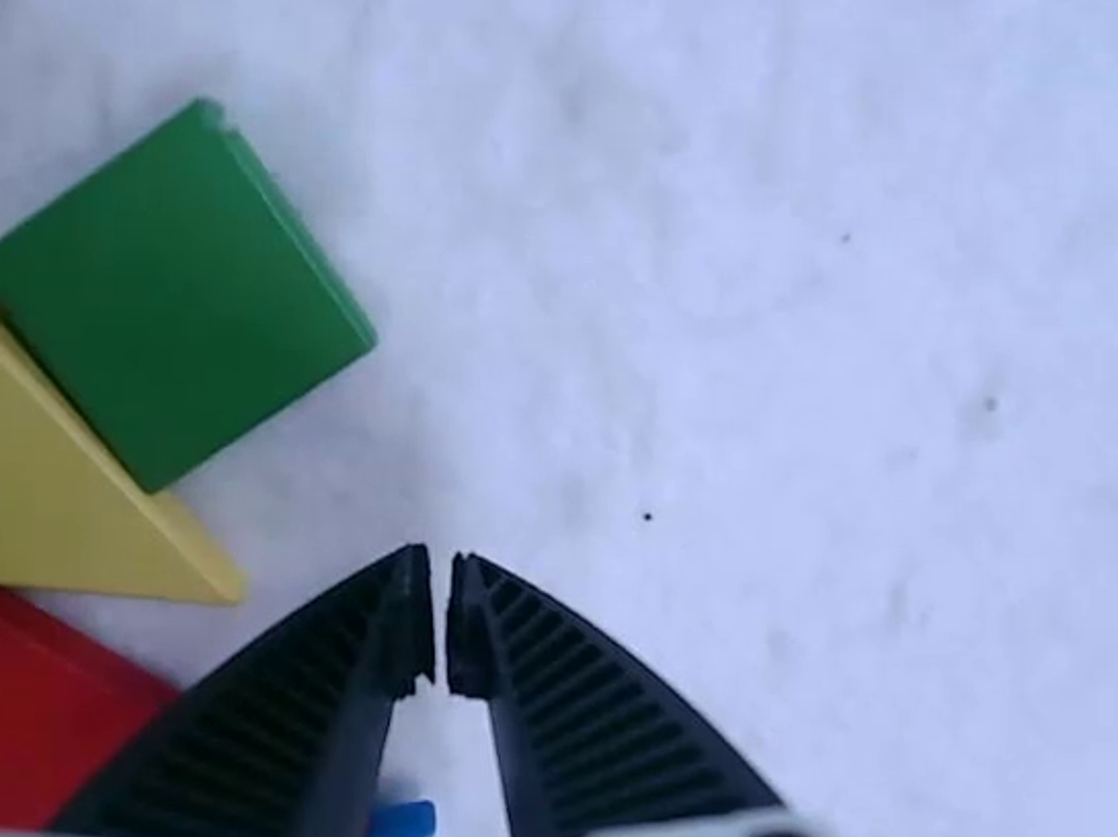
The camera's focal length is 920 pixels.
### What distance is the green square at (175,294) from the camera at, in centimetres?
11.3

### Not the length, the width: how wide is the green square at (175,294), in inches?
1.4

